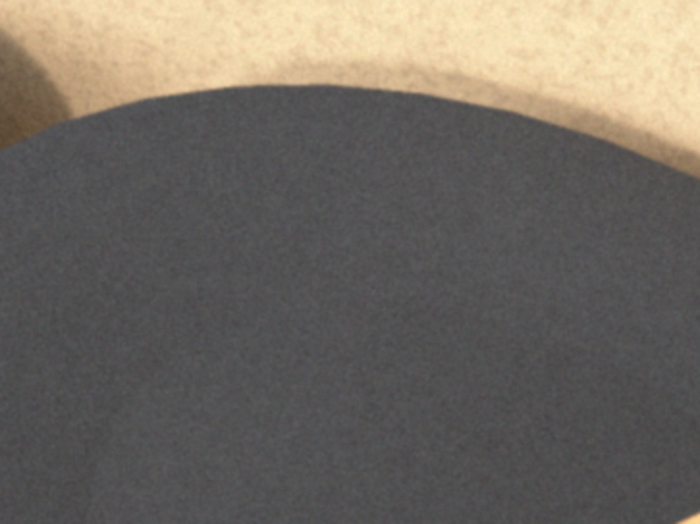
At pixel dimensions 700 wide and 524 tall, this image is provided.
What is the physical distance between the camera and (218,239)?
47.2 centimetres

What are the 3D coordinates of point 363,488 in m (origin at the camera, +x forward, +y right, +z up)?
(0.438, 0.002, -0.040)

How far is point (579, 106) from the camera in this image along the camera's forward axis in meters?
0.534

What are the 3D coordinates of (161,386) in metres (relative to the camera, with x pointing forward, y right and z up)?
(0.446, -0.034, -0.022)

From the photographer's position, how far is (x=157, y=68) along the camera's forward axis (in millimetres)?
577

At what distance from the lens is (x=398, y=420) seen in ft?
1.489

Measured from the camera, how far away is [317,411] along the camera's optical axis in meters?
0.451

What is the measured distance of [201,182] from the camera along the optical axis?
478 mm

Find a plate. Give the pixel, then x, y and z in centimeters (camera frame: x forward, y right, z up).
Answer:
[376, 497], at (43.7, 0.5, -4.1)

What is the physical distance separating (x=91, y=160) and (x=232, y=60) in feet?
0.335

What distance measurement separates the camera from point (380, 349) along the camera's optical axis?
468mm

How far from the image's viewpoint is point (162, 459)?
17.02 inches
